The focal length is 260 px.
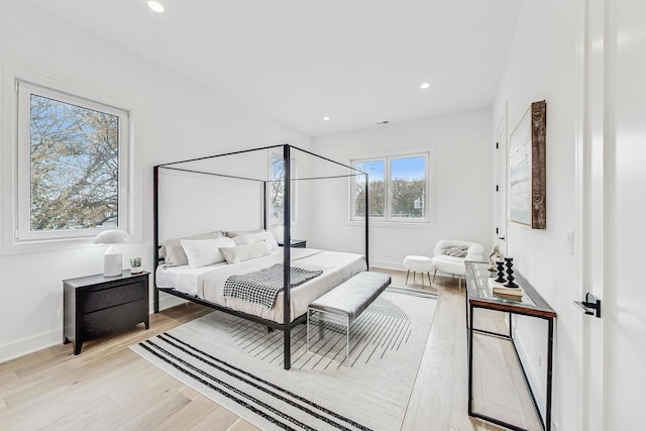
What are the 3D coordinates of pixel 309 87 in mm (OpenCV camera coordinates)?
(-201, -1892, 3826)

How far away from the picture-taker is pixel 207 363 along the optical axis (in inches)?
85.3

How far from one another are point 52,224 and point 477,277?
158 inches

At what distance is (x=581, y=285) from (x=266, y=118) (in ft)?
16.2

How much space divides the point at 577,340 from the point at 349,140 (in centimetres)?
530

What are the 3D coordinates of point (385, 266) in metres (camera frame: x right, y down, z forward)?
(1.33, 1.10, 5.54)

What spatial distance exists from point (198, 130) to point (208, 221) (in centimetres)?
132

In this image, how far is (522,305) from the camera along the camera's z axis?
60.6 inches

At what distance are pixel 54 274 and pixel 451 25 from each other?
4.53 m

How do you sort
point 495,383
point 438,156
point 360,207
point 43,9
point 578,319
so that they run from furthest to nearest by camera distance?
1. point 360,207
2. point 438,156
3. point 43,9
4. point 495,383
5. point 578,319

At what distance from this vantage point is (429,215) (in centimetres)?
509

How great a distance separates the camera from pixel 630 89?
2.76 feet

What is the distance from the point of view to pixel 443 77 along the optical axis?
11.5 feet

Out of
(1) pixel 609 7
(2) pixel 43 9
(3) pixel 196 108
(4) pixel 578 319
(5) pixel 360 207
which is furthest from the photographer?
(5) pixel 360 207

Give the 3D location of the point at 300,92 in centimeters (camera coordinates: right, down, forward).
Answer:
(-35, -190, 399)

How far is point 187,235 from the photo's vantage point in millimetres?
3621

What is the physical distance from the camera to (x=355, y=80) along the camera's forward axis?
11.8ft

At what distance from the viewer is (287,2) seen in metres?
2.26

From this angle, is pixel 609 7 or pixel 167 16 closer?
pixel 609 7

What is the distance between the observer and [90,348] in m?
2.39

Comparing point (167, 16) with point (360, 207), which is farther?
point (360, 207)

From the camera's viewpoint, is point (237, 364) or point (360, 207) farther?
point (360, 207)

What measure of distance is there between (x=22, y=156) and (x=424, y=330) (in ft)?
13.7
